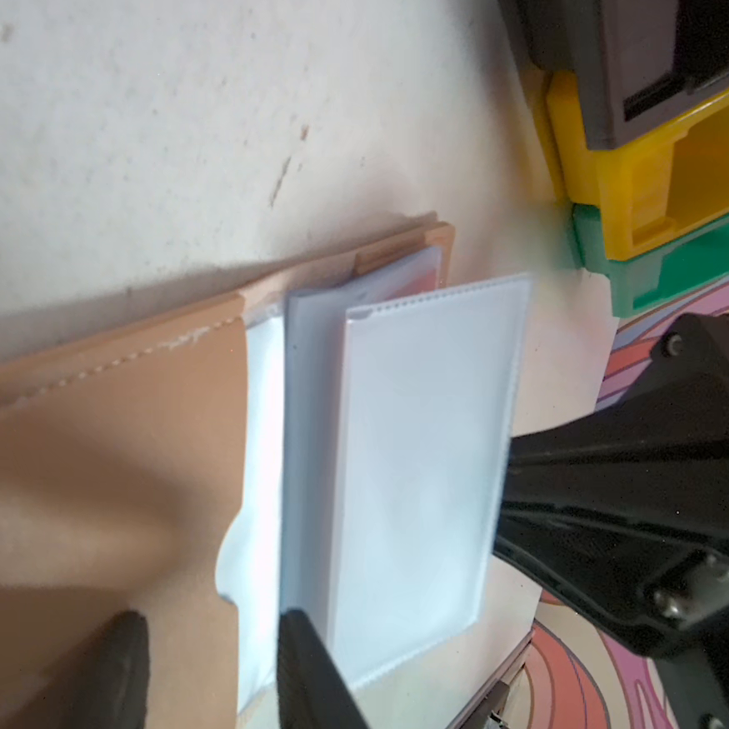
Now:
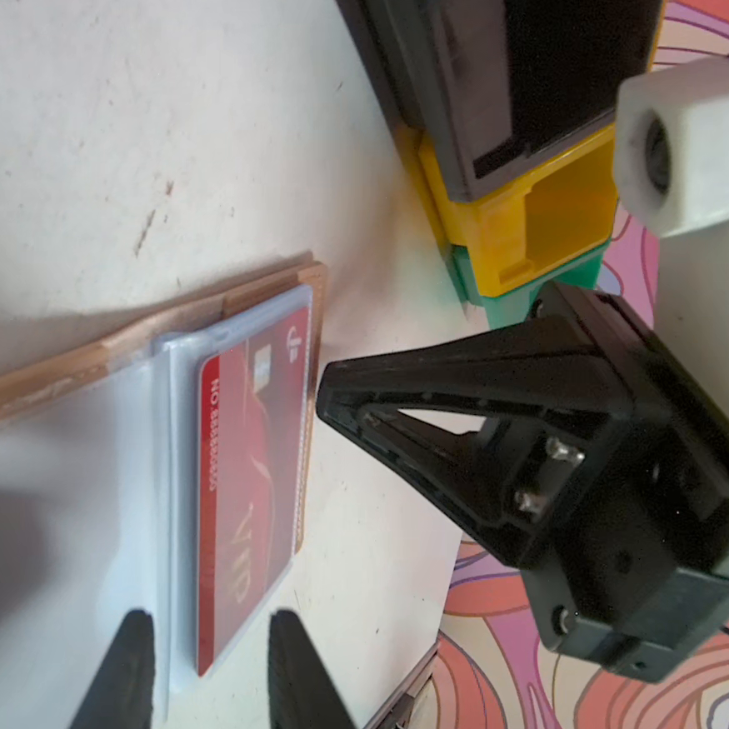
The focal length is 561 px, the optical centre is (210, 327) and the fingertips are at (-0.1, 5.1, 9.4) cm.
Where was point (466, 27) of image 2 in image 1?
out of view
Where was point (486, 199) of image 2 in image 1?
[629, 146]
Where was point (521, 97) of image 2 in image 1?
[690, 19]
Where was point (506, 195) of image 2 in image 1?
[654, 140]
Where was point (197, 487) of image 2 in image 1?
[328, 453]
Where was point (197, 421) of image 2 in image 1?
[331, 383]
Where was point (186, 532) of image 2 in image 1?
[313, 506]
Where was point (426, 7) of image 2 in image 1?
out of view
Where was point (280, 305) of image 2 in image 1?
[411, 267]
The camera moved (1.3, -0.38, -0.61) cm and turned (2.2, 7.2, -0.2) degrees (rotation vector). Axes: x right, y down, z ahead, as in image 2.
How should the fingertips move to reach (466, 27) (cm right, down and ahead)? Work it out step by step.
In image 1: out of view, so can't triangulate
Depth by eye ≈ 14.6 cm
Right of the camera ≈ 6.7 cm
Down from the camera ≈ -7.3 cm
Offset = (right, down, depth) - fingertips = (6.7, -7.3, 14.6) - (-0.1, 5.1, 9.4) = (6.8, -12.4, 5.2) cm
Would the fingertips close on that exact spot? no
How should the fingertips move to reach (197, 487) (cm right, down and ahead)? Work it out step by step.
In image 1: (328, 453)
Lens distortion: small
Without the rotation = (328, 453) rotated by (-2.2, -7.2, 0.2) degrees = (256, 474)
Disparity in x = 256 - 197 = 59 px
Pixels from centre = 256 - 210 = 46 px
Depth = (focal length * move right - pixels from centre * move ahead) / disparity = (561 * 1.3 - 46 * (-0.61)) / 59 = (729.3 - (-28.06)) / 59 = 757.36 / 59 = 12.8 cm
Right of the camera ≈ -0.3 cm
Down from the camera ≈ 3.4 cm
Offset = (right, down, depth) - fingertips = (-0.3, 3.4, 12.8) - (-0.1, 5.1, 9.4) = (-0.2, -1.7, 3.4) cm
Would the fingertips close on that exact spot? no
